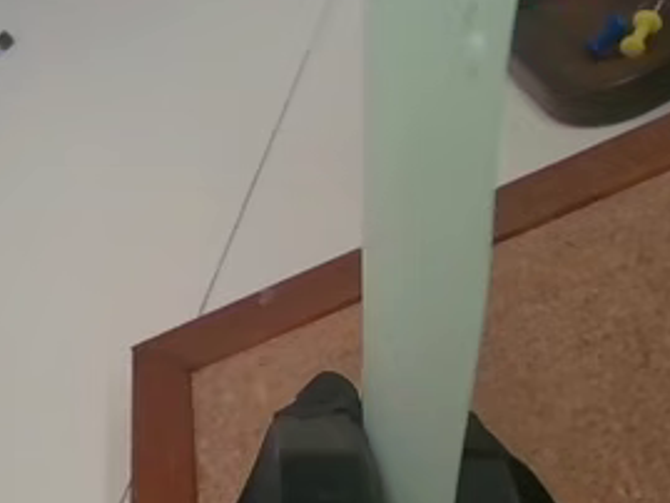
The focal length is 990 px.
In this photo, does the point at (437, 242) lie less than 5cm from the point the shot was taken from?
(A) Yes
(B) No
(B)
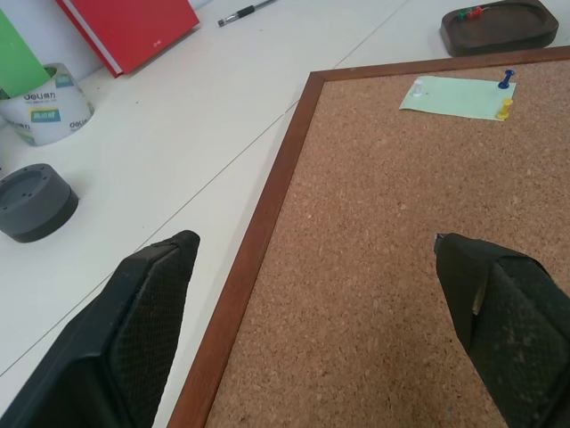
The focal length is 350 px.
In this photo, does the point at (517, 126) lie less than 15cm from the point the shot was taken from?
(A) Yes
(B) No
(B)
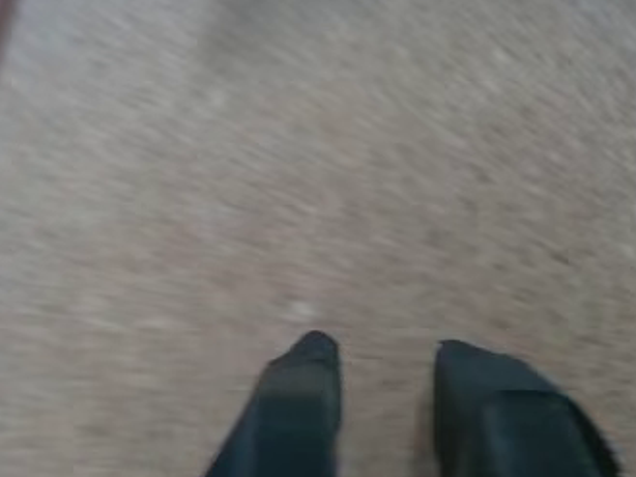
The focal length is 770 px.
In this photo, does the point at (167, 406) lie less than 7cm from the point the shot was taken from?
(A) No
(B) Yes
(A)
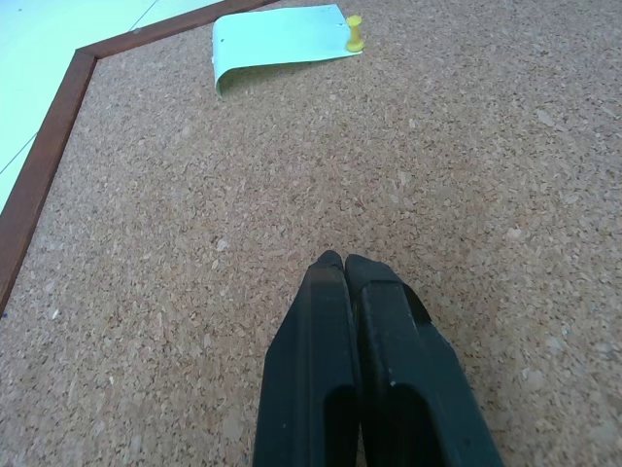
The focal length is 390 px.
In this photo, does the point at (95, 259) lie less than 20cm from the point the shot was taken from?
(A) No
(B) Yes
(B)
